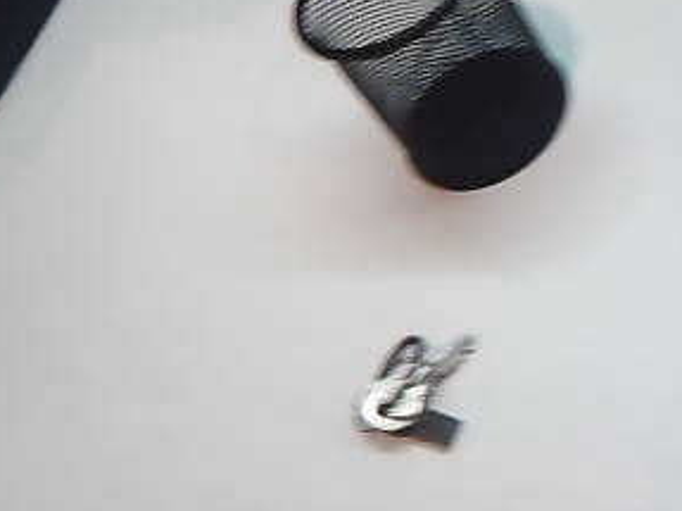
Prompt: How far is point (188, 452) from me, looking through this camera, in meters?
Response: 0.492

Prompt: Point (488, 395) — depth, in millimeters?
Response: 425

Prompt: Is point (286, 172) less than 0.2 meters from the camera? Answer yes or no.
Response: no

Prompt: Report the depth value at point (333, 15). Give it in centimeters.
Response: 47.3

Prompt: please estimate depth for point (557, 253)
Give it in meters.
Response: 0.444

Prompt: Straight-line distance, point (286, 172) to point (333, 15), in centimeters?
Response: 11.4

